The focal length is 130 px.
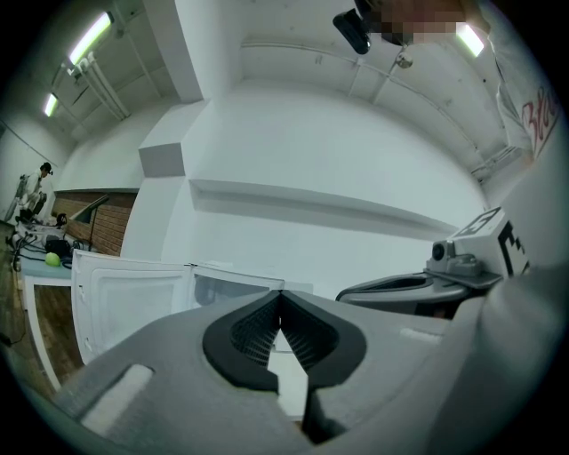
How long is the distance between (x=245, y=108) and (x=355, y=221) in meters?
1.348

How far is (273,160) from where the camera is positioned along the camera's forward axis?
80.2 cm

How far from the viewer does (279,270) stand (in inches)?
30.76

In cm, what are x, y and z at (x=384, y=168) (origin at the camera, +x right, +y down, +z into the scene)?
(81.1, -45.1, 86.4)

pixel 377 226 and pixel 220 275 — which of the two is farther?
pixel 377 226

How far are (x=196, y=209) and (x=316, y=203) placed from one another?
84.7 centimetres

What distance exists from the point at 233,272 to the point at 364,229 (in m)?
0.899

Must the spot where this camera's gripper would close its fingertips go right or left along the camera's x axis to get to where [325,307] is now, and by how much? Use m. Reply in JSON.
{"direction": "right", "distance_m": 0.018}

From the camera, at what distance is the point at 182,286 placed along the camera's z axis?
1.225ft

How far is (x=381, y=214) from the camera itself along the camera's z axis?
2.983ft

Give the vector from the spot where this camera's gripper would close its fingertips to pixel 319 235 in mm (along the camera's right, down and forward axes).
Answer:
(237, 17, 743)

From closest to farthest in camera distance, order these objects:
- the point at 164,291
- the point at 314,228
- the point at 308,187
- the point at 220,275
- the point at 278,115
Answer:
the point at 164,291
the point at 220,275
the point at 308,187
the point at 314,228
the point at 278,115

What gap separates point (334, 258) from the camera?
817 mm

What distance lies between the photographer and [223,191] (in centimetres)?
88.0

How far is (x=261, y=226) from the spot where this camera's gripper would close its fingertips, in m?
0.757

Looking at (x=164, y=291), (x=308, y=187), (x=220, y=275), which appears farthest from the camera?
(x=308, y=187)

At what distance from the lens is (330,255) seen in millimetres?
821

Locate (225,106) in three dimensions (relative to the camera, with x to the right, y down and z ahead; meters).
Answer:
(-0.532, -1.120, 0.955)

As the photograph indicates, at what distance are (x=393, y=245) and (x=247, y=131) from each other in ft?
4.645

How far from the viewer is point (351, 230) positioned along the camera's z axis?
2.869 ft

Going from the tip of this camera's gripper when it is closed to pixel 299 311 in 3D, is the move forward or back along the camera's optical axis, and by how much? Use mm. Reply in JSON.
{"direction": "back", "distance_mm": 31}

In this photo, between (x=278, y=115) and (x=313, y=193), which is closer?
(x=313, y=193)

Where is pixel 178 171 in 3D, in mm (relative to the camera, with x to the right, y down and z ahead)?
(-661, -346, 695)

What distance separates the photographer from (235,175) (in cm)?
75.8

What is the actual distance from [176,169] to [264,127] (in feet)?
2.295

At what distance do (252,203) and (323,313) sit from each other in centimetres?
88.1

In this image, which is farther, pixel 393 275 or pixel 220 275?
pixel 393 275
